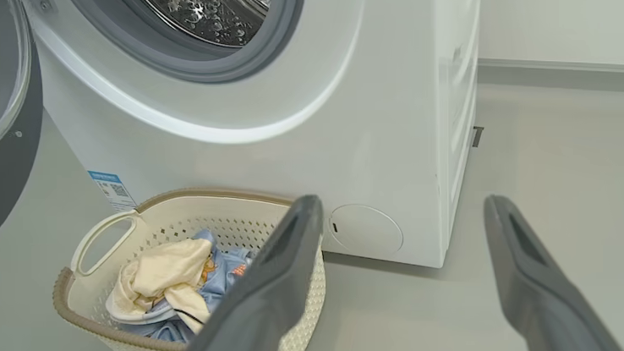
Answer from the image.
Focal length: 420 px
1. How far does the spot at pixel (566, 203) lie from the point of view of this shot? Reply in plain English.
The z-distance from the camera to the spot at pixel (566, 203) is 64.6 cm.
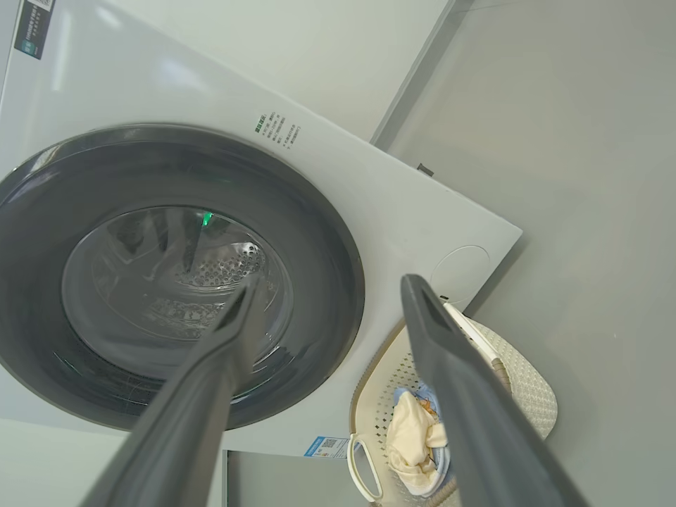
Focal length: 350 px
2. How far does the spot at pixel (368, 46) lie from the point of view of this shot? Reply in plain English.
The z-distance from the camera to the spot at pixel (368, 46) is 94.9 cm.
